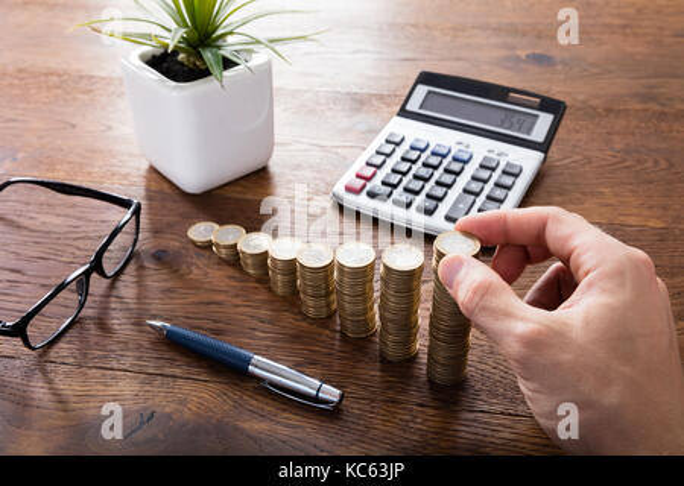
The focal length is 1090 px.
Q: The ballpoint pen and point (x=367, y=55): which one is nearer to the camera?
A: ballpoint pen
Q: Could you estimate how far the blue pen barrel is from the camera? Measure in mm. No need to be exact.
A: 682
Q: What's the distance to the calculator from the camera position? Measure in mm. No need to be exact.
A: 835
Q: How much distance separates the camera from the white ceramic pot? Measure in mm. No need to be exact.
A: 775
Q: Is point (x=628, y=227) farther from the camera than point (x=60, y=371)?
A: yes
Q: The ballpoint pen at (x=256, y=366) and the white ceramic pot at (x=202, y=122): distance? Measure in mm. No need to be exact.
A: 198
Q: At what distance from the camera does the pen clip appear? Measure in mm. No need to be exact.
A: 659
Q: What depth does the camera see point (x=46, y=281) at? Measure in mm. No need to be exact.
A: 747
